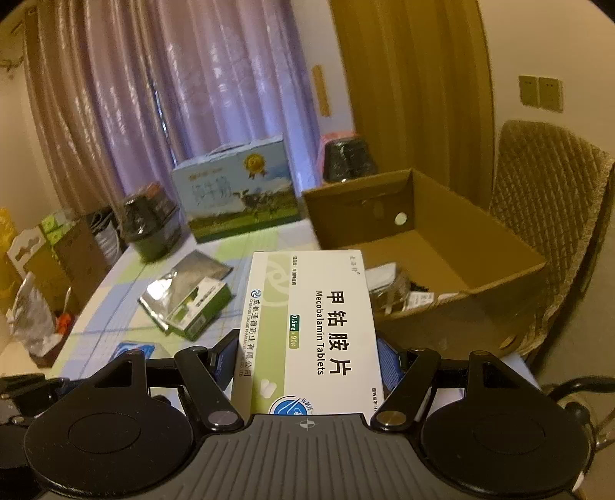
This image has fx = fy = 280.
Query: please estimate depth for the cardboard box near x=441, y=247
A rough figure will do. Answer in a sentence.
Result: The scene depth at the cardboard box near x=441, y=247 is 18 inches.
Query: What is the range offset of pixel x=305, y=104 behind pixel x=133, y=263? A rough figure will do. Answer in a sentence.
Result: The additional distance from the camera to pixel x=305, y=104, beyond pixel x=133, y=263, is 26 inches.
Query: What is the depth value of pixel x=123, y=137? A rough figure will do. Answer in a sentence.
Result: From the viewpoint of this photo, pixel x=123, y=137 is 52 inches away.
Query: Pixel x=350, y=90: less than 16 inches from camera? Write 1 for yes and 0 for no.
Result: 0
Query: Report the depth value at pixel x=411, y=341. A rough figure will do. Answer in a sentence.
Result: Pixel x=411, y=341 has a depth from the camera of 9 inches.
Query: Depth to pixel x=238, y=363, please. A rough figure will do. Answer in a sentence.
Result: Pixel x=238, y=363 has a depth from the camera of 5 inches.
